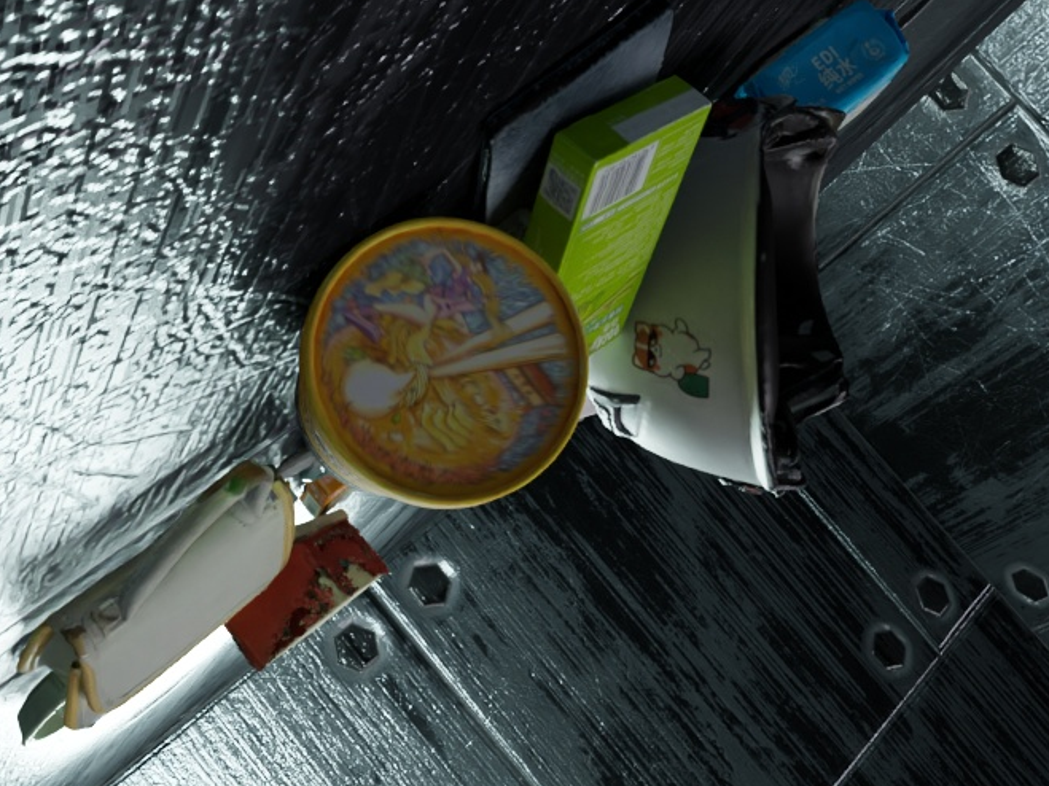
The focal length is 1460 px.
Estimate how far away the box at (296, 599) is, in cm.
107.4
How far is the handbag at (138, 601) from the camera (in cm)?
84.0
